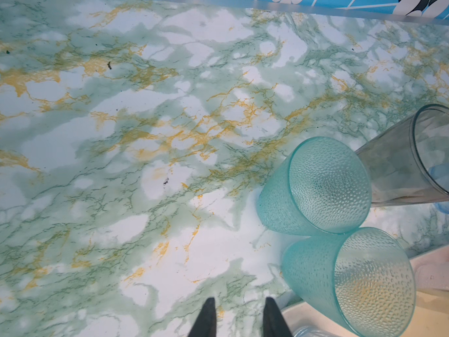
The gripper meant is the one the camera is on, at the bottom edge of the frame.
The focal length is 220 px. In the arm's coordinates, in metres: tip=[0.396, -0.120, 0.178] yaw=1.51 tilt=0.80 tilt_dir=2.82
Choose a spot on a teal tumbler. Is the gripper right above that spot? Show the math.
Teal tumbler: at (315, 196)
Where the gripper would land: (198, 276)
Offset right in the image: about 0.078 m
Offset up in the image: about 0.063 m
Image right, in the arm's axes = (cos(yaw), sin(yaw)) = (cos(1.51), sin(1.51)) = (0.061, 0.998)
Image up, in the arm's axes = (-sin(yaw), cos(yaw)) = (-0.998, 0.061)
Move = offset right * image right + offset up * image up = 0.078 * (0.061, 0.998) + 0.063 * (-0.998, 0.061) = (-0.058, 0.082) m
Goal = tip + move = (0.396, -0.120) + (-0.058, 0.082) = (0.338, -0.038) m
Distance to move = sqrt((-0.058)^2 + 0.082^2) = 0.100 m
Lined up (within 0.02 m)? 0.100 >= 0.02, so no
